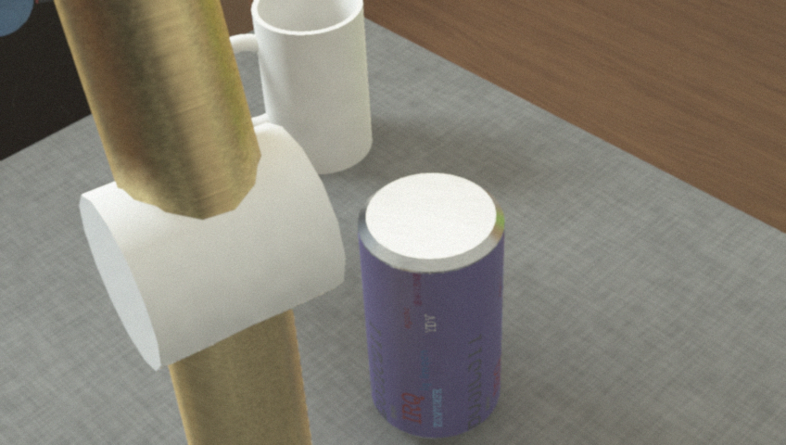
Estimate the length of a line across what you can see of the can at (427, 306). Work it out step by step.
Actual span ≈ 6.3 cm
Edges: (364, 306), (501, 306)
Span in the image = 501 - 364 = 137 px
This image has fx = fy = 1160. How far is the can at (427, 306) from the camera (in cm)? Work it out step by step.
Distance = focal length * actual span / span in the image = 1160 * 6.3 / 137 = 53.3 cm
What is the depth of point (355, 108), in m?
0.719
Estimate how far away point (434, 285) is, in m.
0.502
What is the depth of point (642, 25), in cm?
229.6
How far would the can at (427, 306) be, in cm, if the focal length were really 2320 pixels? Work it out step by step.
Distance = focal length * actual span / span in the image = 2320 * 6.3 / 137 = 106.7 cm
